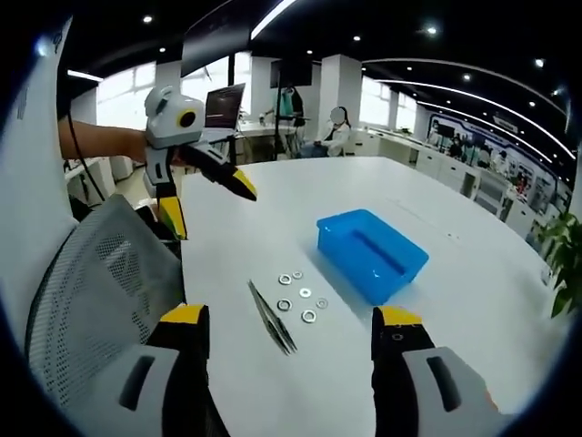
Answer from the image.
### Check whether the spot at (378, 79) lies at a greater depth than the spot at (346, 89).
yes

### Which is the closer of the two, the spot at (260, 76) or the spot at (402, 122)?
spot at (260, 76)

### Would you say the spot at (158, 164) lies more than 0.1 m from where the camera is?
yes

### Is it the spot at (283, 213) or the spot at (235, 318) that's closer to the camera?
spot at (235, 318)

